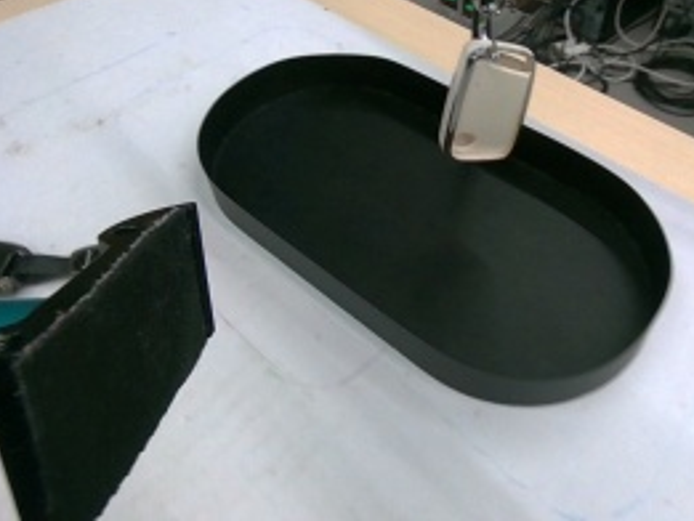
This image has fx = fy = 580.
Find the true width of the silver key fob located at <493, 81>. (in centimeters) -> 4 cm
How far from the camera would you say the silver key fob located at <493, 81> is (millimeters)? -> 269 mm
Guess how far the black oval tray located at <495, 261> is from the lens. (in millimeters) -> 323 mm
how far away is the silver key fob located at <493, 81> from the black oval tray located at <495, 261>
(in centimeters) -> 11 cm
